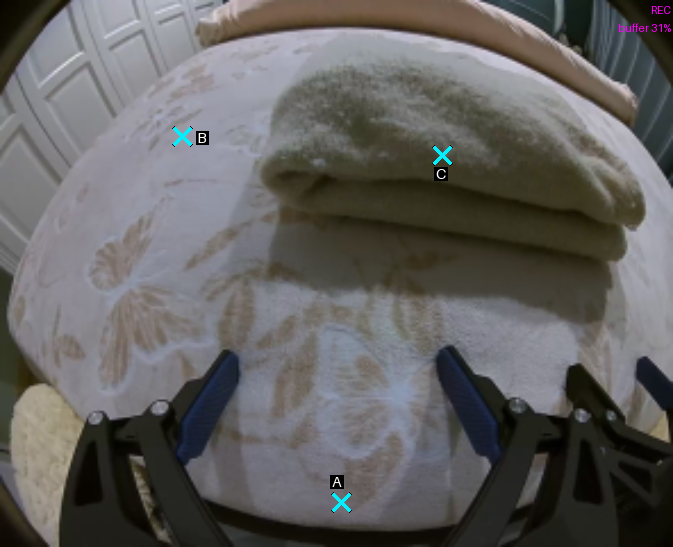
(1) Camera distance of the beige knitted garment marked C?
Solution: 9.1 cm.
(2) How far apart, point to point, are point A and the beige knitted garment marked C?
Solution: 14.5 cm.
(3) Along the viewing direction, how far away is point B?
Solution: 18.5 cm.
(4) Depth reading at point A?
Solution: 7.6 cm.
